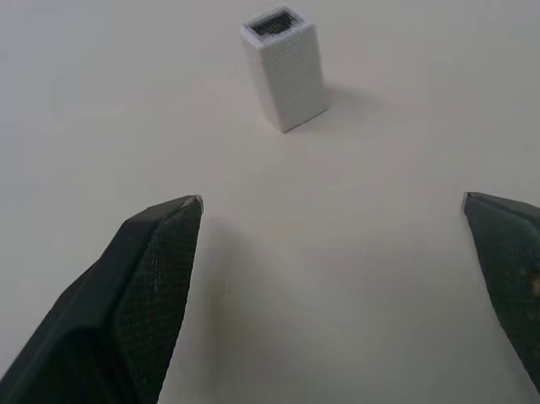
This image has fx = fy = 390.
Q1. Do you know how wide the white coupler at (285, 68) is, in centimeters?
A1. I'd say 2.2cm.

